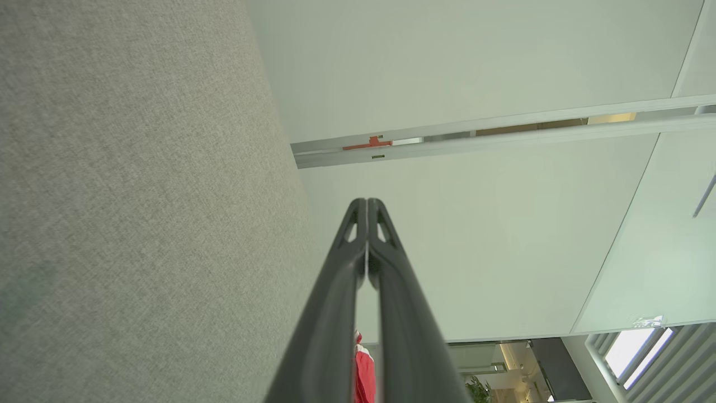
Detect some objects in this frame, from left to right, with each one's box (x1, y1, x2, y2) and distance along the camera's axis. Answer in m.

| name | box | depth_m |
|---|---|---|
| white cabinet | [248, 0, 702, 143] | 0.652 |
| white cabinet | [299, 134, 656, 343] | 0.896 |

